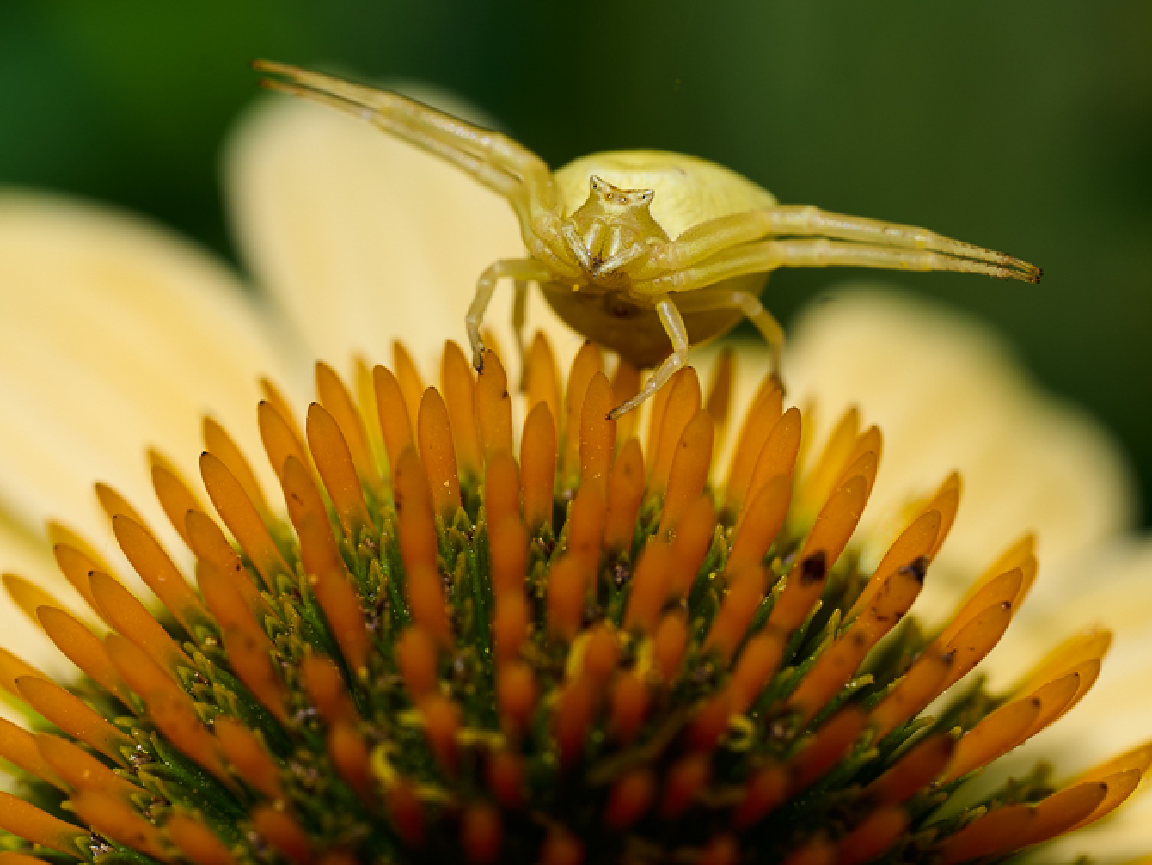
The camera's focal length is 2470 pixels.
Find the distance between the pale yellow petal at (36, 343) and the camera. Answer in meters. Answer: 0.092
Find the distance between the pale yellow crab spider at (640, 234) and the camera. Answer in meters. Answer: 0.062
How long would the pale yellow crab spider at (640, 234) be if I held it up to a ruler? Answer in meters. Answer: 0.021
